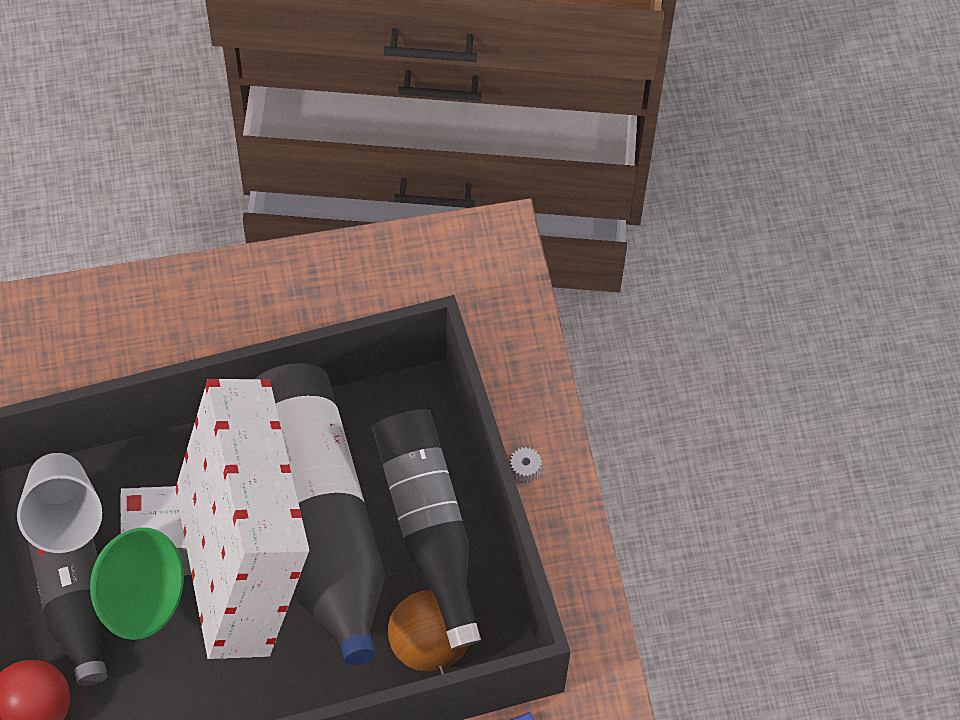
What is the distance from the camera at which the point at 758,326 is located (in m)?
3.275

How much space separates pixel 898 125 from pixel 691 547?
75.5 cm

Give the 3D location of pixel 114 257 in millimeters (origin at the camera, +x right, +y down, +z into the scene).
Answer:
(-523, -147, 3306)

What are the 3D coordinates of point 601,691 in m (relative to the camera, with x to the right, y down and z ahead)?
(0.121, 0.330, 2.303)

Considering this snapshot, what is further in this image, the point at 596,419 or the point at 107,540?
the point at 596,419

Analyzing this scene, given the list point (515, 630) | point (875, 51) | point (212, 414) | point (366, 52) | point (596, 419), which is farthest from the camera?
point (875, 51)

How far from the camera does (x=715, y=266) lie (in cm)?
331.7

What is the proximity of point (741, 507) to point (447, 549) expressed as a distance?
1.003m

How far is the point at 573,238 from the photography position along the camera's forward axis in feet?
10.400

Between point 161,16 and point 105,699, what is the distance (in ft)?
4.869

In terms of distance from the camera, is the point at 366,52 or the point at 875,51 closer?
the point at 366,52

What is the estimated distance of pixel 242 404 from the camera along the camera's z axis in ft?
7.159

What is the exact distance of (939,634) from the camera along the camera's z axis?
307.2 centimetres

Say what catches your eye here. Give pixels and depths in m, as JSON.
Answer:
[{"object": "cup", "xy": [58, 505], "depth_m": 2.304}, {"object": "bottle", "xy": [329, 511], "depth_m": 2.203}]

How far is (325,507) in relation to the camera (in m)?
2.205

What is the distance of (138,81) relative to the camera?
3.441 metres

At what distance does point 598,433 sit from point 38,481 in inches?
45.36

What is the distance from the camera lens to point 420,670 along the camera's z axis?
7.468 ft
